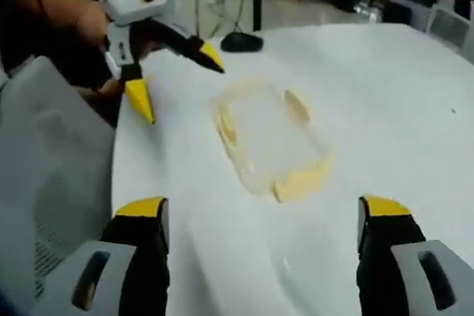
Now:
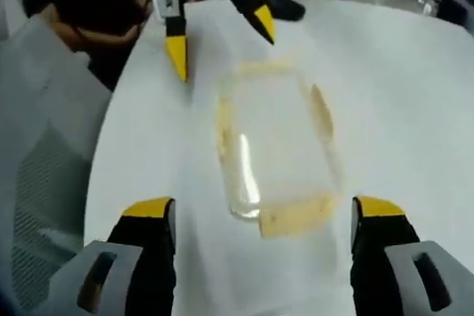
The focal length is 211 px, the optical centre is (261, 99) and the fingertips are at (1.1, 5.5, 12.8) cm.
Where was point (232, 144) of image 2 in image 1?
[236, 140]
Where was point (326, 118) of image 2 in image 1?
[301, 110]
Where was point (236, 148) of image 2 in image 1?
[240, 142]
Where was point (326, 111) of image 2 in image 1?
[301, 102]
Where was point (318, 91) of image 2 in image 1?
[291, 91]
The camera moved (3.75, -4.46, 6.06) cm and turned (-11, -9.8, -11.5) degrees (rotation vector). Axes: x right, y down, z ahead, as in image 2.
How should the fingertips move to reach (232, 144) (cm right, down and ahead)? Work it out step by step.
In image 1: (236, 140)
Lens distortion: small
With the camera's turn undone = (236, 140) rotated by (11, 9.8, 11.5) degrees = (269, 97)
Parallax in y = 97 - 144 = -47 px
Pixels from centre = 97 - 99 = -2 px
Depth = (focal length * move down - pixels from centre * move ahead) / parallax = (211 * (-4.46) - (-2) * 6.06) / (-47) = (-941.06 - (-12.12)) / (-47) = -928.94 / (-47) = 19.8 cm
Right of the camera = (x - centre x) * depth / focal length = (232 - 261) * 19.8 / 211 = -2.7 cm
Down from the camera = (y - centre y) * depth / focal length = (144 - 99) * 19.8 / 211 = 4.2 cm
Offset = (right, down, depth) - fingertips = (-2.7, 4.2, 19.8) - (1.1, 5.5, 12.8) = (-3.8, -1.3, 7.0) cm
Between the fingers? no
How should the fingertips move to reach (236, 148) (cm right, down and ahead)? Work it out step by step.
In image 1: (240, 142)
Lens distortion: small
With the camera's turn undone = (240, 142) rotated by (11, 9.8, 11.5) degrees = (272, 100)
Parallax in y = 100 - 148 = -48 px
Pixels from centre = 100 - 99 = 1 px
Depth = (focal length * move down - pixels from centre * move ahead) / parallax = (211 * (-4.46) - 1 * 6.06) / (-48) = (-941.06 - 6.06) / (-48) = -947.12 / (-48) = 19.7 cm
Right of the camera = (x - centre x) * depth / focal length = (236 - 261) * 19.7 / 211 = -2.3 cm
Down from the camera = (y - centre y) * depth / focal length = (148 - 99) * 19.7 / 211 = 4.6 cm
Offset = (right, down, depth) - fingertips = (-2.3, 4.6, 19.7) - (1.1, 5.5, 12.8) = (-3.4, -0.9, 6.9) cm
Between the fingers? no
